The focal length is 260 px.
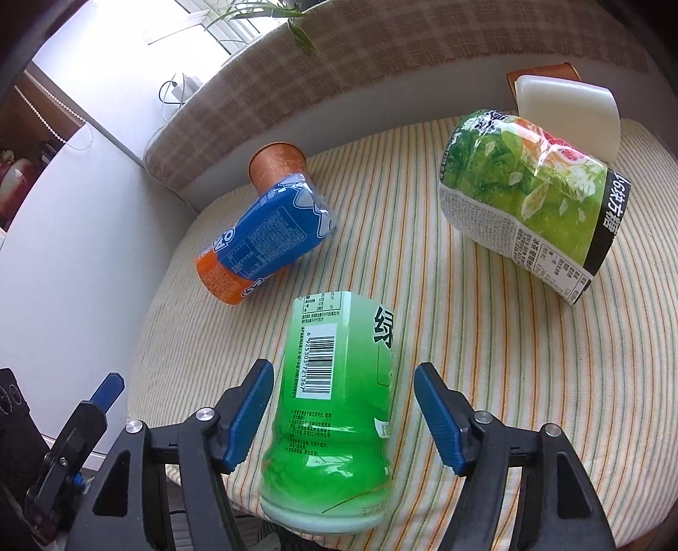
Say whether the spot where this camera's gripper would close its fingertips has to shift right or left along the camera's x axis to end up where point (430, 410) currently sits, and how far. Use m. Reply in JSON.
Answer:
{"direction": "right", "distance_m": 0.034}

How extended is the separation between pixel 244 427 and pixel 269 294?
17.2 cm

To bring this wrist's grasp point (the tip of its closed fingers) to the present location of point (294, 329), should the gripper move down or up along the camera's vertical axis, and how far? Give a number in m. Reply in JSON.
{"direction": "up", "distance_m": 0.019}

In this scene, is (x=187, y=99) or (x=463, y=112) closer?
(x=463, y=112)

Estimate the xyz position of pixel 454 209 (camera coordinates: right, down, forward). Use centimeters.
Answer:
(6.1, -4.6, 12.6)

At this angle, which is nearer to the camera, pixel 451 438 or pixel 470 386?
pixel 451 438

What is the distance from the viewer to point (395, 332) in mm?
164

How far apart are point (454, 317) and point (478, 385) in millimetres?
44

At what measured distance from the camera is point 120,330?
379mm

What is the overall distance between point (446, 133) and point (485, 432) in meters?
0.28

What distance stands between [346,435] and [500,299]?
11.7 cm

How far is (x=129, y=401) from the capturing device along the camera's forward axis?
0.32 meters

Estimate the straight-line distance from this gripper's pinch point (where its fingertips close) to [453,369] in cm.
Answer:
6.5

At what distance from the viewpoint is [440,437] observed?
0.253 feet

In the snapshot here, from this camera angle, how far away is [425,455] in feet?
0.39

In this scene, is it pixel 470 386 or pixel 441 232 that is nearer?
pixel 470 386

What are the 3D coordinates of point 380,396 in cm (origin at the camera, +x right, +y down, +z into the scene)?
(1.9, 4.7, 11.4)

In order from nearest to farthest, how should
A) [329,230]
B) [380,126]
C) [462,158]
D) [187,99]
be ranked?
[462,158]
[329,230]
[380,126]
[187,99]

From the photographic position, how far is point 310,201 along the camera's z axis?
0.19 meters

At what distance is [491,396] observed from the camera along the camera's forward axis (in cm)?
11.8

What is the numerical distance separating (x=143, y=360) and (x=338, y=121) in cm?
49.0

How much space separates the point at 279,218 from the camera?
188 mm

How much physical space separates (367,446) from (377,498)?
0.03 m

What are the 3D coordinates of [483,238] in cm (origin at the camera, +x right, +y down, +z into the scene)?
(7.7, -3.0, 12.4)

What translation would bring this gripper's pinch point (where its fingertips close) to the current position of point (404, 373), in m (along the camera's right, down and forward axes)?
(0.038, 0.011, 0.020)

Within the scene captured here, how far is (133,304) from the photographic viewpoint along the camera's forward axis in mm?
412

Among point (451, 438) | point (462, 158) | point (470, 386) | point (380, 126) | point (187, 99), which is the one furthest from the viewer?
point (187, 99)
